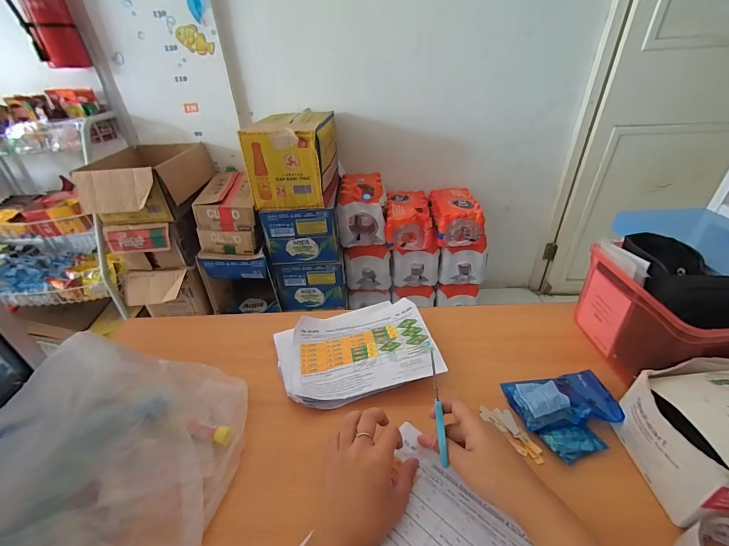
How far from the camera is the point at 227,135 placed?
1.396 metres

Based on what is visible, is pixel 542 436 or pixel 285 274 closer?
pixel 542 436

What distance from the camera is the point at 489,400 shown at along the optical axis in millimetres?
441

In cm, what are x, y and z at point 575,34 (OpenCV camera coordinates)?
(83.9, -94.7, 130.8)

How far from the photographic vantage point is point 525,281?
67.78 inches

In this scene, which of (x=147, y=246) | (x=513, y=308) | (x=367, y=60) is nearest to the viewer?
(x=513, y=308)

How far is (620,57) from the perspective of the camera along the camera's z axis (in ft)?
4.106

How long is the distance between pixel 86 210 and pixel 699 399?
5.263 ft

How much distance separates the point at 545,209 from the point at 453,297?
61.2cm

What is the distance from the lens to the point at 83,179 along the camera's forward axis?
112.1 cm

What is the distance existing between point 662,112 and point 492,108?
24.47 inches

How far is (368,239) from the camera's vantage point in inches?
52.92

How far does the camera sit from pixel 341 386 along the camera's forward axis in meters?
0.453

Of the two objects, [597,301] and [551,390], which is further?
[597,301]

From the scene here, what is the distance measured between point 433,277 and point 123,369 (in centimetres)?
123.8

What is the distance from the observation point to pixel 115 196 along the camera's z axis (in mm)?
1134

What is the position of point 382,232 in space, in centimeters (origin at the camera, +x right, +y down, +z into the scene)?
(7.1, -16.4, 132.1)

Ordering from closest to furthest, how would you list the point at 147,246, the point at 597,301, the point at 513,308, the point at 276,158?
the point at 597,301 → the point at 513,308 → the point at 276,158 → the point at 147,246

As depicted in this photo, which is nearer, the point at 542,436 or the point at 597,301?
the point at 542,436

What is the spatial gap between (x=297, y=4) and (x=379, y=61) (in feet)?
1.284

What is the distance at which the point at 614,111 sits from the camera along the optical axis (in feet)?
4.322

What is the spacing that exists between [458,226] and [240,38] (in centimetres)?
112.8

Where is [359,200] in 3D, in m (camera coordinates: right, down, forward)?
(-0.021, -0.286, 1.281)
